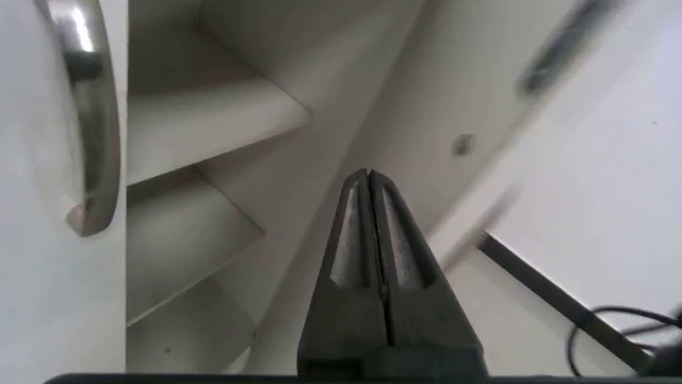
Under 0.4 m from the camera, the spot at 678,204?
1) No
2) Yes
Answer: 1) No
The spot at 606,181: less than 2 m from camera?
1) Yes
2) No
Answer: 1) Yes
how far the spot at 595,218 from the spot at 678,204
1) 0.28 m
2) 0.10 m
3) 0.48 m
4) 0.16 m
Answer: 4) 0.16 m
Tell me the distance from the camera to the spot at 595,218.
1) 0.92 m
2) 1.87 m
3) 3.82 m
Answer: 1) 0.92 m
